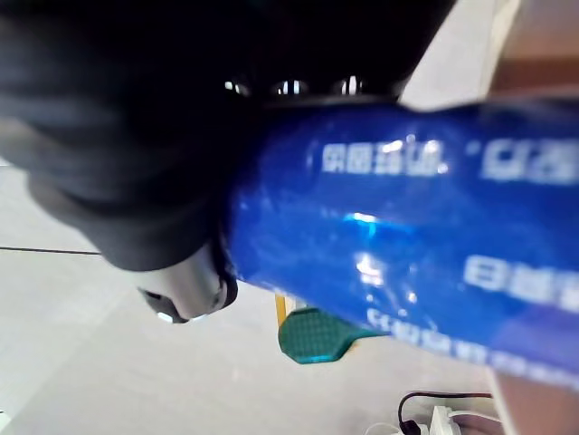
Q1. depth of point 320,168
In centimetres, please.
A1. Roughly 6.2 centimetres.

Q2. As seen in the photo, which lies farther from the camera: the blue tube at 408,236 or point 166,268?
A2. Point 166,268.

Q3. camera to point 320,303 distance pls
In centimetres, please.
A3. Roughly 7.0 centimetres.

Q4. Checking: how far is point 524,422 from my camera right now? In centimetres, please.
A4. Roughly 6.1 centimetres.

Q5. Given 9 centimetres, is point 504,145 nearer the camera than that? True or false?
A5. True.

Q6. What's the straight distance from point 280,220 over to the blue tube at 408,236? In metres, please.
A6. Roughly 0.029 metres.

